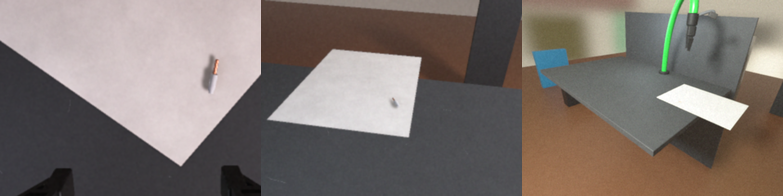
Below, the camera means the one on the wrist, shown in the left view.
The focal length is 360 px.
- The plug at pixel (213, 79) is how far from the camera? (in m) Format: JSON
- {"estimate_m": 0.427}
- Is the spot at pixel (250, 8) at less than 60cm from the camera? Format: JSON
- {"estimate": true}
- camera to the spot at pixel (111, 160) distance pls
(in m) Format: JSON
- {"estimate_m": 0.484}
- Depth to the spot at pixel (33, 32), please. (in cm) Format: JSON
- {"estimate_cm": 44.4}
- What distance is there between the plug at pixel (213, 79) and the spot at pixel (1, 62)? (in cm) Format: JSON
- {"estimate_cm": 25.9}
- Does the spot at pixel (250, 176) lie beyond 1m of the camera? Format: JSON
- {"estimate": false}
